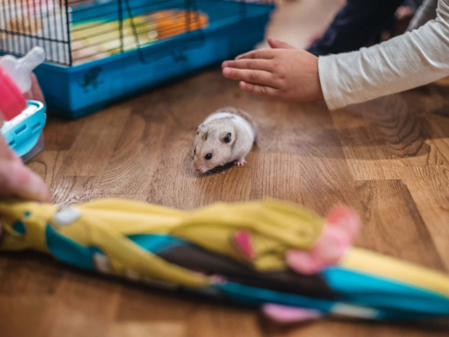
The estimated width of the hamster at pixel (223,139) is 6.3 cm.
